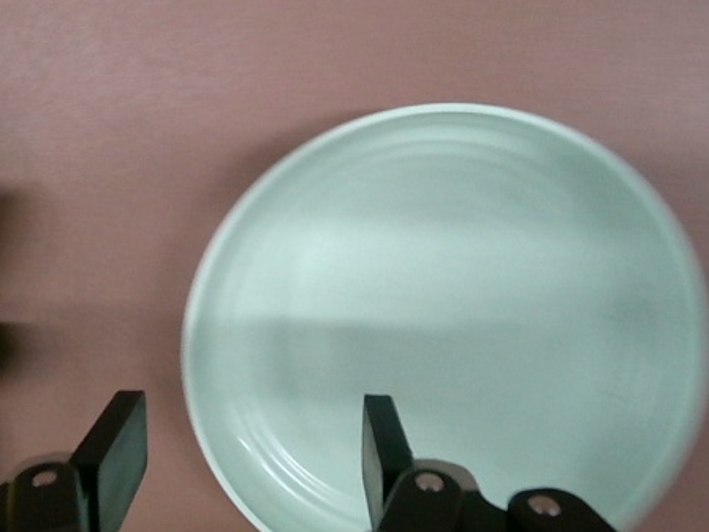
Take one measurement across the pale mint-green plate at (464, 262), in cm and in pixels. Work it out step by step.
Physical span ≈ 19.8 cm
Opposite edges: (184, 372), (702, 289)
Span in pixels = sqrt((702 - 184)^2 + (372 - 289)^2) = 525 px
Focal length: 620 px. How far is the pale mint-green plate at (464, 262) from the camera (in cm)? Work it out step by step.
Distance = focal length * physical span / span in pixels = 620 * 19.8 / 525 = 23.4 cm
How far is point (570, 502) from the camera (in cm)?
10.6
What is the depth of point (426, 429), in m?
0.262
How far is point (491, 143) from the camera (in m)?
0.236
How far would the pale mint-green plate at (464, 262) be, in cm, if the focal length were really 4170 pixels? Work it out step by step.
Distance = focal length * physical span / span in pixels = 4170 * 19.8 / 525 = 157.3 cm
